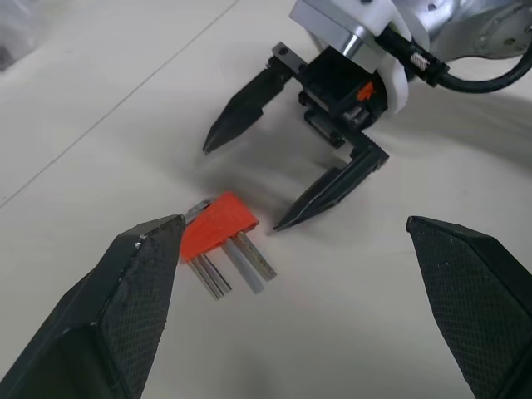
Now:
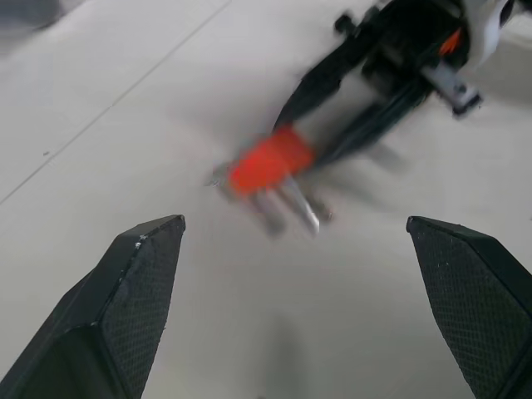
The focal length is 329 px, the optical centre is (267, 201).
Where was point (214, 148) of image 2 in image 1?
[160, 199]
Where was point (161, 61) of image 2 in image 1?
[109, 110]
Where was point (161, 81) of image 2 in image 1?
[108, 130]
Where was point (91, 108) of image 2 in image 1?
[36, 160]
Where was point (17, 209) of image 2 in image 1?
out of view
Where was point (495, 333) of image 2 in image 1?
on the gripper
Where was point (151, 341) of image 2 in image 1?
on the gripper
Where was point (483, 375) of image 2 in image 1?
on the gripper
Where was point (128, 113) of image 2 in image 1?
[74, 164]
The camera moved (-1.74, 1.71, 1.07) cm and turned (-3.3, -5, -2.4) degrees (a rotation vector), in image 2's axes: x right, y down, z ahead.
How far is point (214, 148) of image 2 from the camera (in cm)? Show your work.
Same point in image 1: (160, 199)
Lens distortion: small
Without the rotation = (160, 199) rotated by (3.3, 5, 2.4) degrees = (191, 176)
Shift in y = 176 - 148 = 28 px
Pixels from centre = 176 - 201 = -25 px
Depth = (focal length · move down - pixels from centre · move ahead) / shift = (329 · 1.71 - (-25) · 1.07) / 28 = (562.59 - (-26.75)) / 28 = 589.34 / 28 = 21.0 cm
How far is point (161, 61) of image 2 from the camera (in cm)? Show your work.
Same point in image 1: (109, 110)
Lens distortion: small
Without the rotation = (109, 110) rotated by (3.3, 5, 2.4) degrees = (145, 87)
Shift in y = 87 - 61 = 26 px
Pixels from centre = 87 - 201 = -114 px
Depth = (focal length · move down - pixels from centre · move ahead) / shift = (329 · 1.71 - (-114) · 1.07) / 26 = (562.59 - (-121.98)) / 26 = 684.57 / 26 = 26.3 cm
